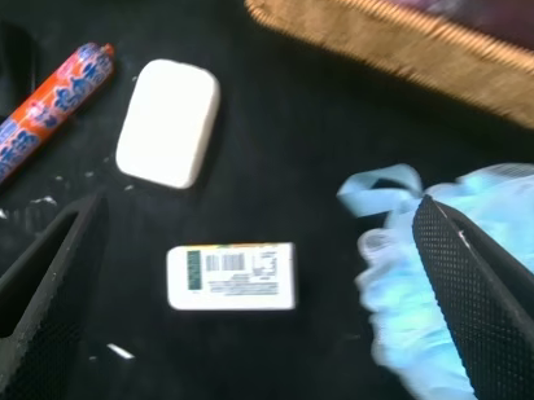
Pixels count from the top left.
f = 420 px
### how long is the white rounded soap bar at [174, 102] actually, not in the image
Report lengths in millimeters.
86 mm

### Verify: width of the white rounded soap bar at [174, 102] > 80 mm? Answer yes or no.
no

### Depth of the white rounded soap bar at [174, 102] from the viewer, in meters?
0.297 m

